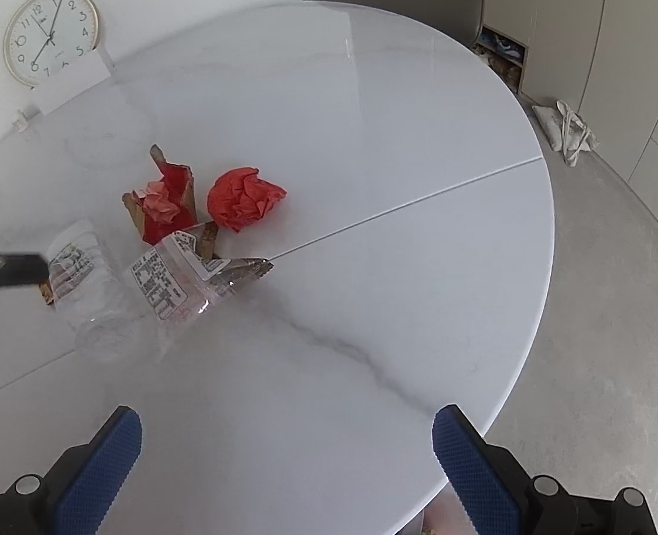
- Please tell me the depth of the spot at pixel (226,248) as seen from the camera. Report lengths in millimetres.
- 296 mm
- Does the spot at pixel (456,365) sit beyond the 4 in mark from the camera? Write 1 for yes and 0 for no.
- 1
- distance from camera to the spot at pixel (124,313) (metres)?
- 0.271 m
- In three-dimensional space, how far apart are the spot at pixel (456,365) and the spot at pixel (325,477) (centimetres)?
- 11.1 cm
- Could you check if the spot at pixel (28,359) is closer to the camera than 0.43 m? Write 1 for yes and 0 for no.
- 1
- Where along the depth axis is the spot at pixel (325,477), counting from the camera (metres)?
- 0.192 m
